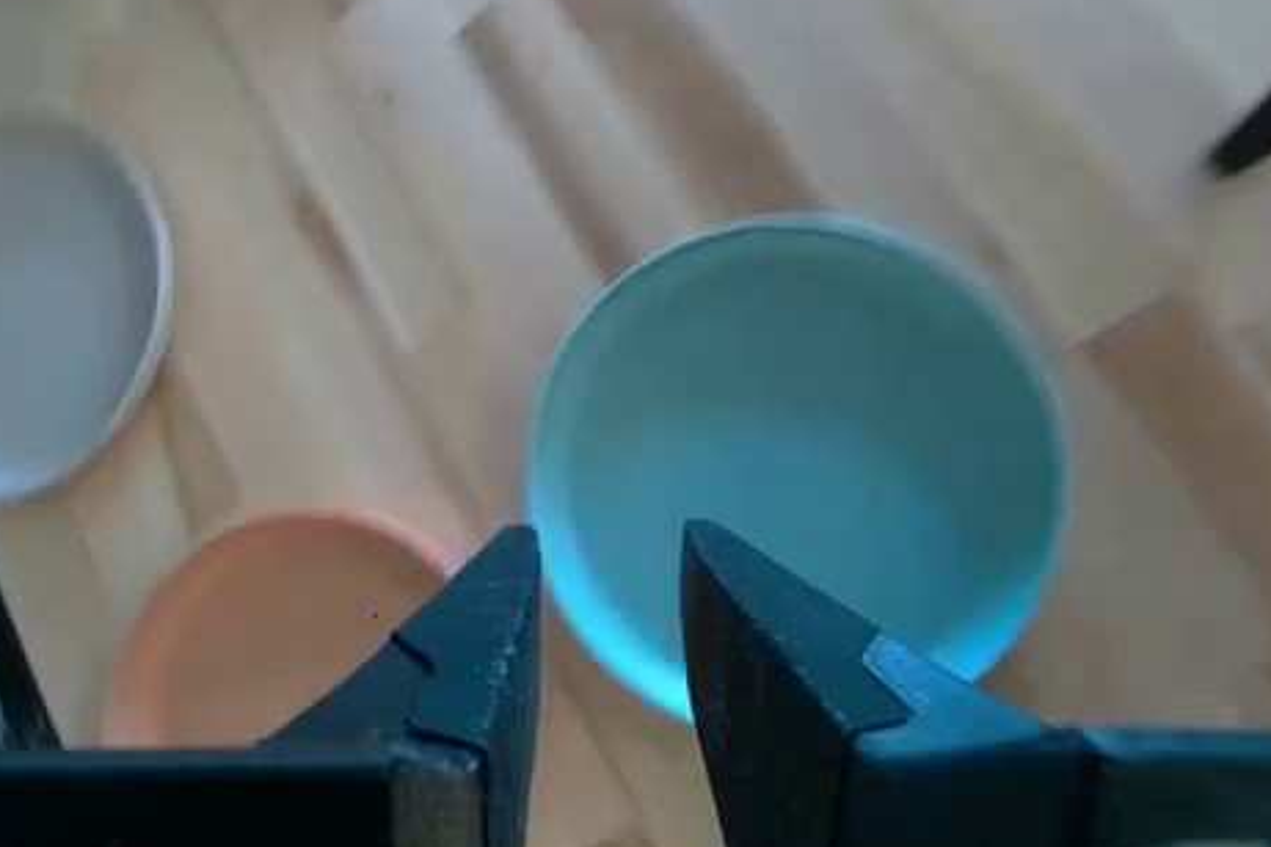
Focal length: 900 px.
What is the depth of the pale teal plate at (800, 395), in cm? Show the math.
Actual span ≈ 18.8 cm
Opposite edges: (531, 497), (1060, 420)
Span in the image = √((1060 - 531)² + (497 - 420)²) = 535 px
Depth = focal length × actual span / span in the image = 900 × 18.8 / 535 = 31.6 cm
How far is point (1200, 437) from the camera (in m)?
0.306
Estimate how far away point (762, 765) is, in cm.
7.6
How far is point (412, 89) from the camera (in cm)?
39.7
